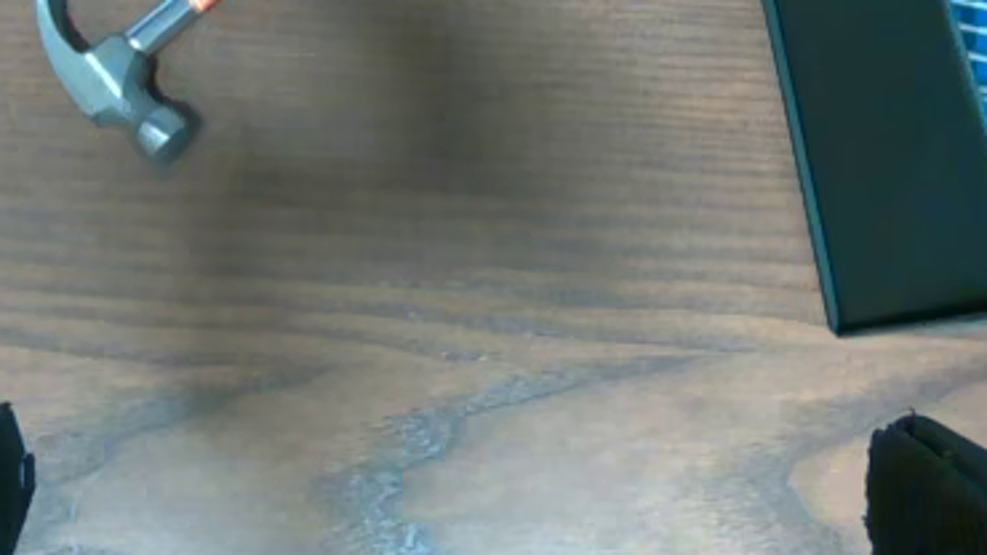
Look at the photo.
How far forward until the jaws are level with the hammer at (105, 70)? About 0.158 m along the axis.
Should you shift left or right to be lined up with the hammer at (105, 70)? The hammer at (105, 70)? left.
